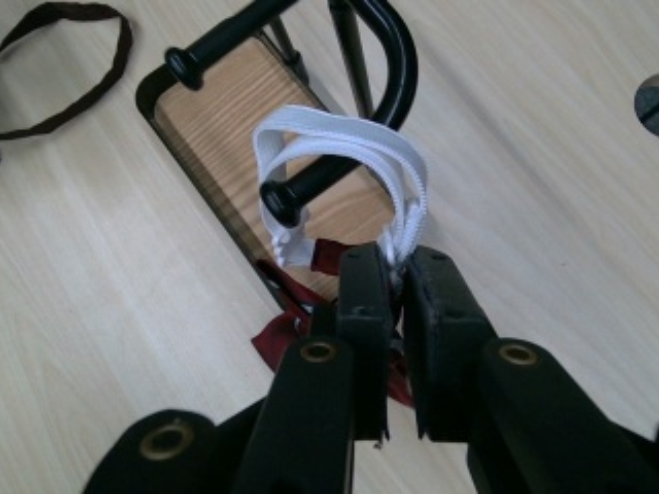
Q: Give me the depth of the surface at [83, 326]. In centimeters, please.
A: 31.2
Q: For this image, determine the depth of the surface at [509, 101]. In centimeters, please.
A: 30.4
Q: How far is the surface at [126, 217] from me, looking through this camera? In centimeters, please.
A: 32.2
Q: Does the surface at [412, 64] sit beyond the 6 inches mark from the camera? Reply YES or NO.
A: NO
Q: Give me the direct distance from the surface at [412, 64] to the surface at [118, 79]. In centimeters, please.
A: 30.2
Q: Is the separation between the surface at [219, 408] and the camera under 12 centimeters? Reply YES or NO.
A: NO
